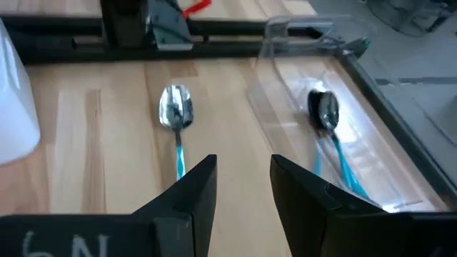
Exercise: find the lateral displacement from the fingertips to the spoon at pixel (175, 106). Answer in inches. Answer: Roughly 2.8 inches left for the spoon at pixel (175, 106).
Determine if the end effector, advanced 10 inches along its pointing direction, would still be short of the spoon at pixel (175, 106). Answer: no
